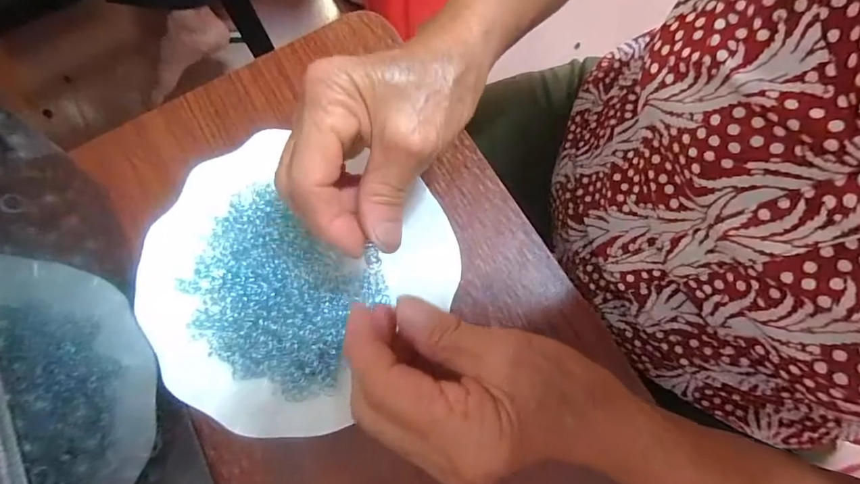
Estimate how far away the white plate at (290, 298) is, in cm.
27.3
